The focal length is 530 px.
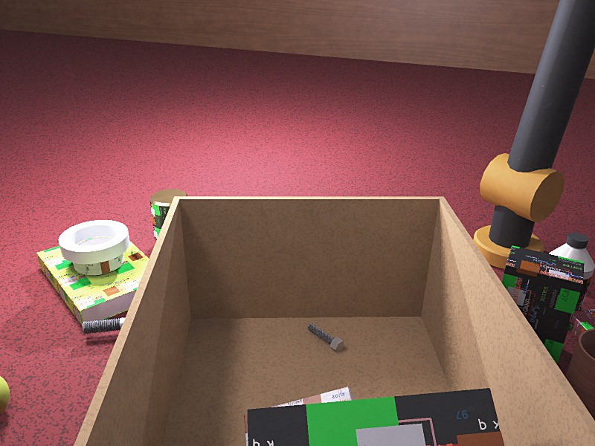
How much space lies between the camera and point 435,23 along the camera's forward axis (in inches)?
107.02

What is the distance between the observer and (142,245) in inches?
42.48

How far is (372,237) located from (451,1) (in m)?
2.264

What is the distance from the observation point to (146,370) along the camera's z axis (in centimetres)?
56.7

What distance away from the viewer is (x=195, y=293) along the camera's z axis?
33.18 inches

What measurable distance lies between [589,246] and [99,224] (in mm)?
987

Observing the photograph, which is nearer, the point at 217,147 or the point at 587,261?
the point at 587,261

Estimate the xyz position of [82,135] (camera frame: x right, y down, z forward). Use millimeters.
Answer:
(-689, -281, 1690)

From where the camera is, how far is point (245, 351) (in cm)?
79.8

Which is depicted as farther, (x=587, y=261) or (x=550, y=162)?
(x=550, y=162)

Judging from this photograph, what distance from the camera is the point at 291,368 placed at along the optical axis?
76.8 centimetres

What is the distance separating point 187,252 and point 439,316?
392 millimetres

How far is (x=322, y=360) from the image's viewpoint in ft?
2.567

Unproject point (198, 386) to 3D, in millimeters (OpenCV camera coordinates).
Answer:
(-138, 228, 732)

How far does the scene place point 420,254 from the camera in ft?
2.704

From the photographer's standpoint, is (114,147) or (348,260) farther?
(114,147)

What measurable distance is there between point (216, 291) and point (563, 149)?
1296mm

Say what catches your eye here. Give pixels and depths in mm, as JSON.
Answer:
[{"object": "box", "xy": [544, 293], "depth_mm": 735}, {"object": "bolt", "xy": [326, 337], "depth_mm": 809}]
